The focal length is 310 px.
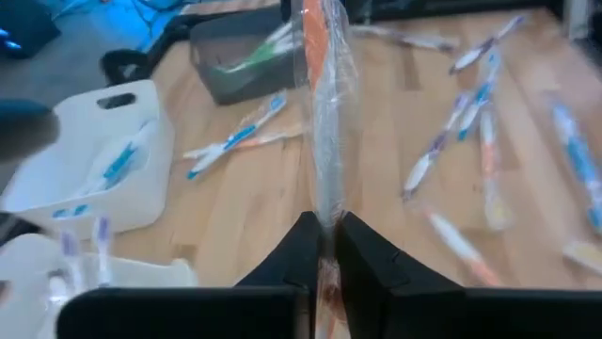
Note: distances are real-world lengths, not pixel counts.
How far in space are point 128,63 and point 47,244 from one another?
0.426m

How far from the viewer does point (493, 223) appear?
0.302 meters

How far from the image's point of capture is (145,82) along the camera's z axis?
413 millimetres

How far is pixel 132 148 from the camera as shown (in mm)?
405

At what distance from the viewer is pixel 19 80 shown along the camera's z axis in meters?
2.536

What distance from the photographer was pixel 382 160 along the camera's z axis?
373 mm

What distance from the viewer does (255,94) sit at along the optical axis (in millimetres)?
488

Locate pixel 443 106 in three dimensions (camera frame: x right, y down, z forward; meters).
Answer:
(0.194, -0.090, 0.418)

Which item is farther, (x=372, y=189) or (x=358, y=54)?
(x=358, y=54)

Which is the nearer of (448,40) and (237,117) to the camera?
(237,117)

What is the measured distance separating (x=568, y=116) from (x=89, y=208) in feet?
1.795

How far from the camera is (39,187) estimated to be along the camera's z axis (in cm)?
34.5

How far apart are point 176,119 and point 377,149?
1.045 ft

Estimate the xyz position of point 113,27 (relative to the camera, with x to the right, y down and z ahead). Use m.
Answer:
(-1.882, -1.433, 2.989)

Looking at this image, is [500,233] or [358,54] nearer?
[500,233]

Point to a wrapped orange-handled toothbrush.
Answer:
(322, 113)

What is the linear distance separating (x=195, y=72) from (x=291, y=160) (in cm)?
30.8

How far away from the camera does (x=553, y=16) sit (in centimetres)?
51.6
